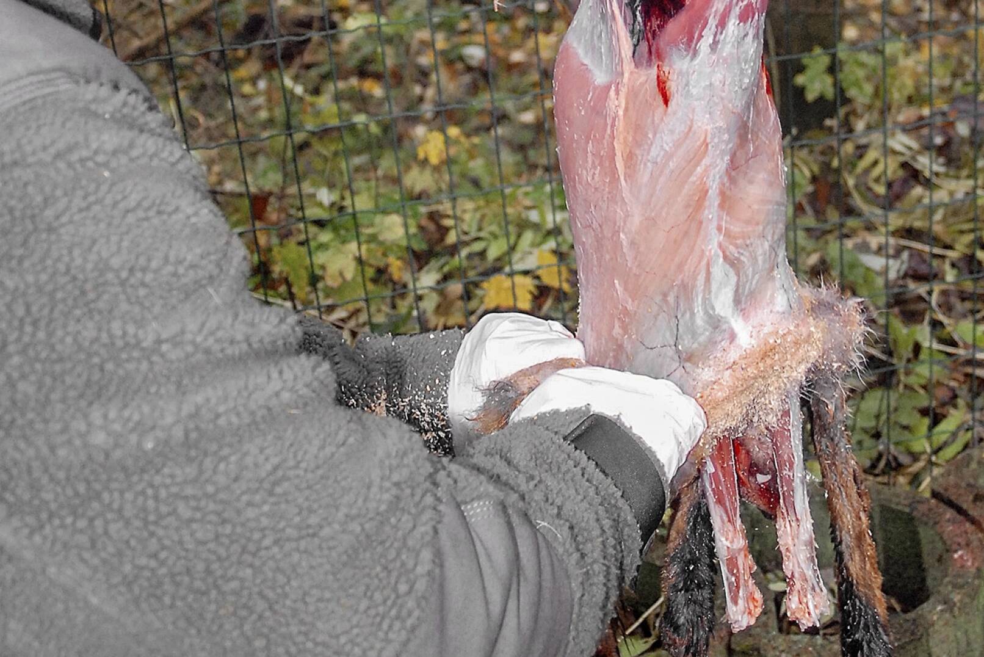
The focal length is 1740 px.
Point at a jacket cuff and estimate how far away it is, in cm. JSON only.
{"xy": [625, 469], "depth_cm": 102.4}
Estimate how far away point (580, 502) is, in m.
0.98
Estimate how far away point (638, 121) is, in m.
1.14
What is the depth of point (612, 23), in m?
1.12
